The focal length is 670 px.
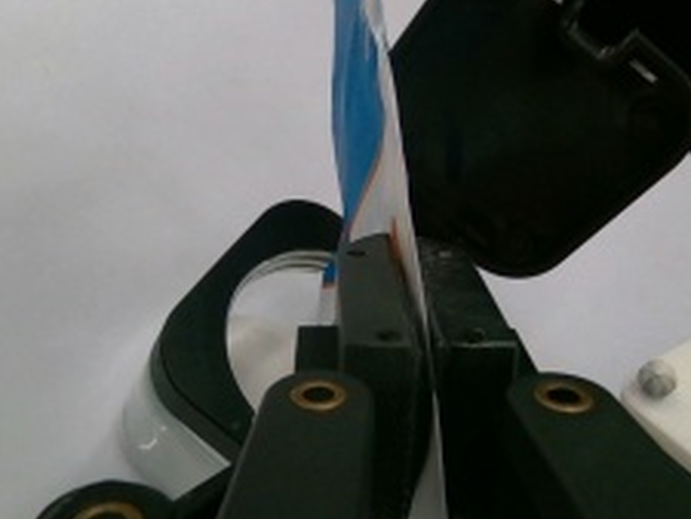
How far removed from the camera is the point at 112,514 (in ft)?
0.196

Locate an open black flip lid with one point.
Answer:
(542, 115)

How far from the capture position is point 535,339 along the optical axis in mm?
320

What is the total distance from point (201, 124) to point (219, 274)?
14.4cm

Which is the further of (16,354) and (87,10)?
(87,10)

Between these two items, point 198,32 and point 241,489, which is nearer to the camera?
point 241,489

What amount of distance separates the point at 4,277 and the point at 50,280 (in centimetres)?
1.5

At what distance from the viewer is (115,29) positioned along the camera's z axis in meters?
0.303

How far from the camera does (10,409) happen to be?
0.686 ft

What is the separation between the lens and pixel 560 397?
0.076m

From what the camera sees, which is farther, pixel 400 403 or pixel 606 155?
pixel 606 155

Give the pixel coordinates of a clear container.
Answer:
(161,437)

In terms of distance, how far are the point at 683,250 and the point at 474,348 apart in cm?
37.3

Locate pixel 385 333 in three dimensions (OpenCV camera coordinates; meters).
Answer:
(0.005, 0.010, 0.086)

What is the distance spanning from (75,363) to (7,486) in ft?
0.145

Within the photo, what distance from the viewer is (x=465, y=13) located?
0.168 meters

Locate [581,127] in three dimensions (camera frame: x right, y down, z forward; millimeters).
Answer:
(59, -33, 168)

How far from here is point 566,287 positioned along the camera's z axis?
34.7 cm

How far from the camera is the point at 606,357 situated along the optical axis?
0.334 meters
